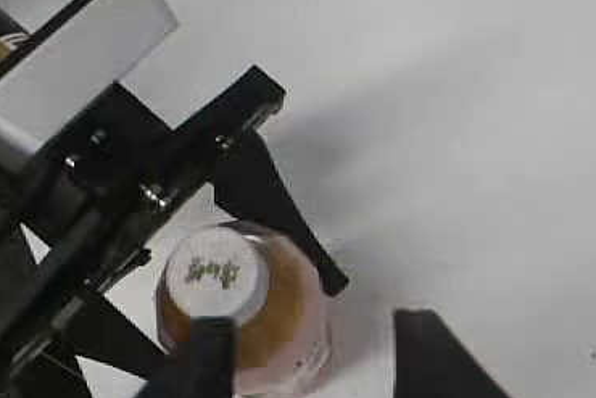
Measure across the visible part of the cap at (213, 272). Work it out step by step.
Real span ≈ 3.1 cm
Endpoints: (168, 265), (268, 282)
Apparent span = √((268 − 168)² + (282 − 265)²) = 101 px
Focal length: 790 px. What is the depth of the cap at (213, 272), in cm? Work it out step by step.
Distance from the camera = focal length × real span / apparent span = 790 × 3.1 / 101 = 24.2 cm
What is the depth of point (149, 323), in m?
0.456
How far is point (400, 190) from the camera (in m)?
0.470
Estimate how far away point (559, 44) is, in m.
0.490
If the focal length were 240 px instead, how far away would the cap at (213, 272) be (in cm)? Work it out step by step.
Distance from the camera = focal length × real span / apparent span = 240 × 3.1 / 101 = 7.4 cm
